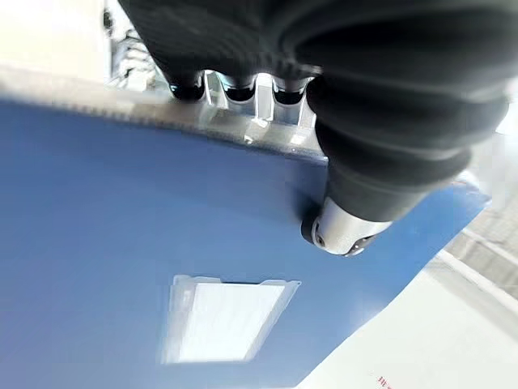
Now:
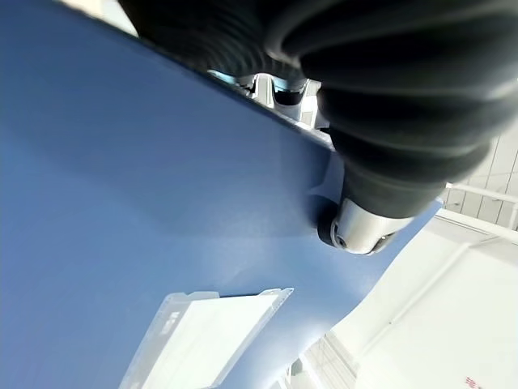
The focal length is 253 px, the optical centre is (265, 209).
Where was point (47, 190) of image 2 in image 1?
out of view
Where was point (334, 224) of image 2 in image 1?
on the gripper
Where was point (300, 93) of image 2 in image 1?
on the gripper
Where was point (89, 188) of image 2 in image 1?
out of view
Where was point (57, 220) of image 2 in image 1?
out of view
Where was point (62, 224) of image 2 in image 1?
out of view
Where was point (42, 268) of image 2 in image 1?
out of view
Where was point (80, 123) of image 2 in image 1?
out of view
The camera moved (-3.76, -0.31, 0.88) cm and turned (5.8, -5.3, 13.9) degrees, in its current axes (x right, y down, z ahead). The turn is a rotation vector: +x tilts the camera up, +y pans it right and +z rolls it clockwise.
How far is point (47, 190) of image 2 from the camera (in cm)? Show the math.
In image 1: out of view, so can't triangulate
Estimated depth ≈ 6.8 cm
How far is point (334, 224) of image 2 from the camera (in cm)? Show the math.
In image 1: it moves with the camera, so can't triangulate
Estimated depth ≈ 10.6 cm
